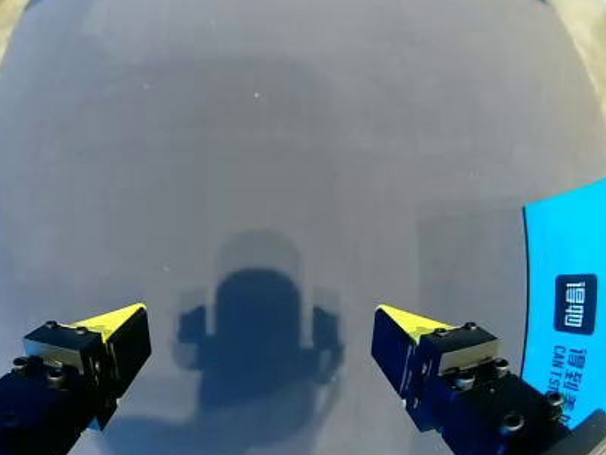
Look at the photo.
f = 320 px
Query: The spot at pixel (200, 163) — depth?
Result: 250 mm
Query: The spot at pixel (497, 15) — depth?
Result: 325 mm
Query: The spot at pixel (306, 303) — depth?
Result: 249 mm
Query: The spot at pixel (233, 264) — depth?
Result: 245 mm
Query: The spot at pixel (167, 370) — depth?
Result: 228 mm
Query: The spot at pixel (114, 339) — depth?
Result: 80 mm
